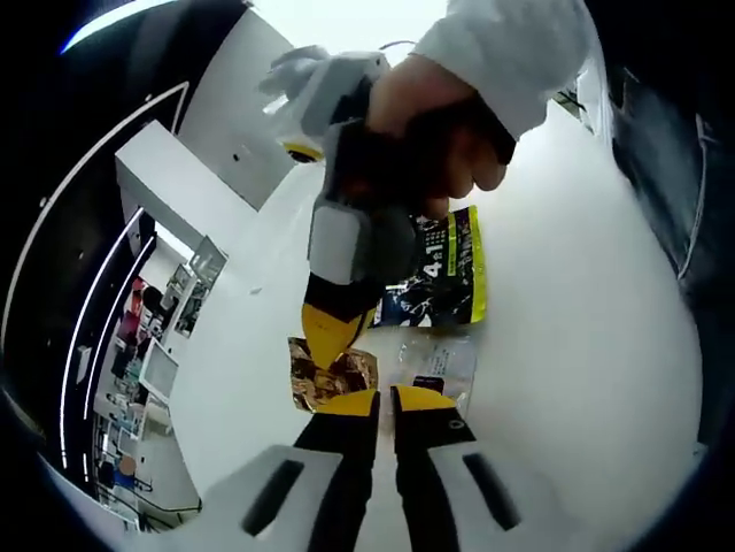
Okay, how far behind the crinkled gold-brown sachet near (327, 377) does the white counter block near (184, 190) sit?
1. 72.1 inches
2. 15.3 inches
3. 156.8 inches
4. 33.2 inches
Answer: 1
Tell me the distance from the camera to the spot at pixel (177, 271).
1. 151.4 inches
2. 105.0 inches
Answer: 2
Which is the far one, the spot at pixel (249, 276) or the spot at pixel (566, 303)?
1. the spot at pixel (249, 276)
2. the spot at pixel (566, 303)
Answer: 1
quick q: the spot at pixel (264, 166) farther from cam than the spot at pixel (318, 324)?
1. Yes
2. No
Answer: 1
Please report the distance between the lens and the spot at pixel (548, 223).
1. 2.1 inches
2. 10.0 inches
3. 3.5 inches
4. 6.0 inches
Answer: 4
